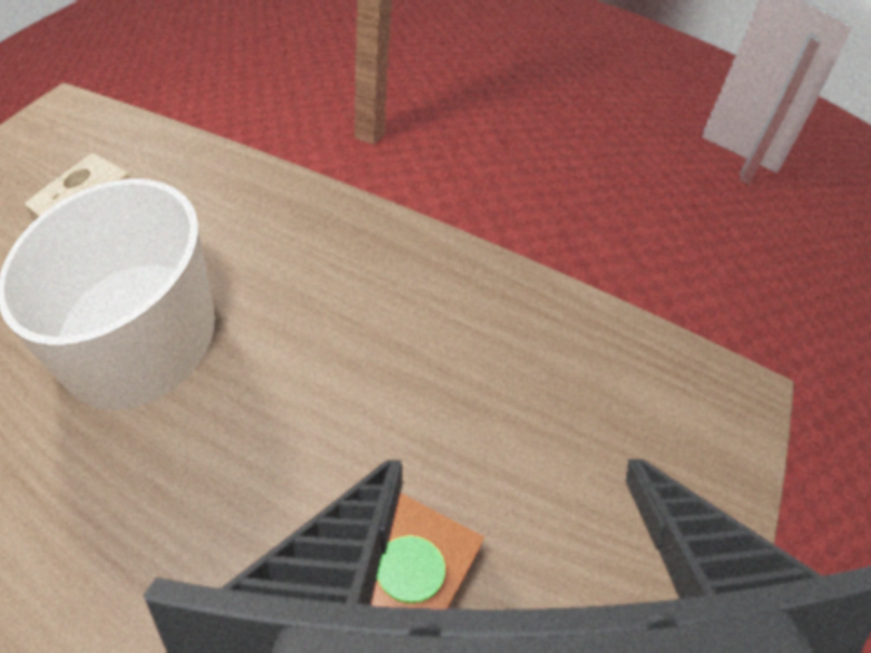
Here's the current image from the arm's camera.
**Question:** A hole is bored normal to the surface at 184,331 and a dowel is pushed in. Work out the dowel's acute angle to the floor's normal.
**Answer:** 85 degrees

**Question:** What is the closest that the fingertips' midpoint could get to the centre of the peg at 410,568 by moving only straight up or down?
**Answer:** 0.03 m

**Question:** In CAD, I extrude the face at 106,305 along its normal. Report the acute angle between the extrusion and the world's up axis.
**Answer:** 0 degrees

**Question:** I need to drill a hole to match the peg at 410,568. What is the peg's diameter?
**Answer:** 0.04 m

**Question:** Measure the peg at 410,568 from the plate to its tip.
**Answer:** 0.01 m

